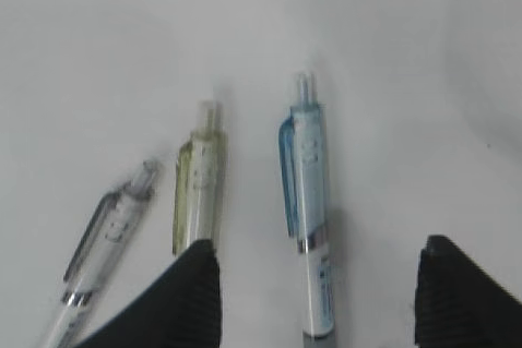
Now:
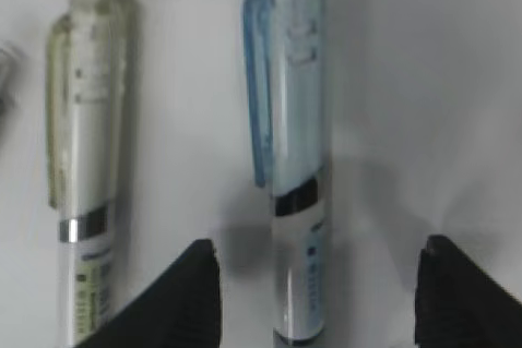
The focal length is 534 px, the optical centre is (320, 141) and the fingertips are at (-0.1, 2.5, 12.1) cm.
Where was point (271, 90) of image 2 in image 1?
[295, 178]
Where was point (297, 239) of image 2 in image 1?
[313, 267]
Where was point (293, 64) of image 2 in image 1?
[306, 164]
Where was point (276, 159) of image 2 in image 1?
[299, 219]
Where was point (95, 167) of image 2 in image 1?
[200, 225]
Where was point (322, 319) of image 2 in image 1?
[332, 321]
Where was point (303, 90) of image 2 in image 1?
[312, 177]
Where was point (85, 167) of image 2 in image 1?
[196, 224]
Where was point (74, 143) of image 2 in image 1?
[190, 211]
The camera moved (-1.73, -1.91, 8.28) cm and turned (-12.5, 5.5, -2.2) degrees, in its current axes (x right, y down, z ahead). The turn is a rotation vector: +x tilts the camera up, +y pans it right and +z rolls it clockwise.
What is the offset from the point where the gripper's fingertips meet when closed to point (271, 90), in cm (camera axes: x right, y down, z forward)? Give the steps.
Match in image 1: (295, 178)
Lens distortion: small
With the camera's turn undone = (295, 178) rotated by (12.5, -5.5, 2.2) degrees = (243, 59)
Shift in y = 59 - 90 = -31 px
Pixels from centre = 59 - 141 = -82 px
Depth = (focal length * move down - pixels from centre * move ahead) / shift = (534 * (-1.91) - (-82) * 8.28) / (-31) = (-1019.94 - (-678.96)) / (-31) = -340.98 / (-31) = 11.0 cm
Right of the camera = (x - centre x) * depth / focal length = (271 - 320) * 11.0 / 534 = -1.0 cm
Down from the camera = (y - centre y) * depth / focal length = (90 - 141) * 11.0 / 534 = -1.1 cm
From the fingertips = (right, down, depth) - fingertips = (-1.0, -1.1, 11.0) - (-0.1, 2.5, 12.1) = (-0.9, -3.6, -1.1) cm
Would closing now pinch that exact spot? no
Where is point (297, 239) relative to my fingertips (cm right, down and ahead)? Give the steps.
Match in image 1: (313, 267)
Lens distortion: small
With the camera's turn undone = (313, 267) rotated by (12.5, -5.5, 2.2) degrees = (260, 147)
Shift in y = 147 - 239 = -92 px
Pixels from centre = 147 - 141 = 6 px
Depth = (focal length * move down - pixels from centre * move ahead) / shift = (534 * (-1.91) - 6 * 8.28) / (-92) = (-1019.94 - 49.68) / (-92) = -1069.62 / (-92) = 11.6 cm
Right of the camera = (x - centre x) * depth / focal length = (297 - 320) * 11.6 / 534 = -0.5 cm
Down from the camera = (y - centre y) * depth / focal length = (239 - 141) * 11.6 / 534 = 2.1 cm
From the fingertips = (right, down, depth) - fingertips = (-0.5, 2.1, 11.6) - (-0.1, 2.5, 12.1) = (-0.4, -0.4, -0.5) cm
Would closing now pinch that exact spot? yes
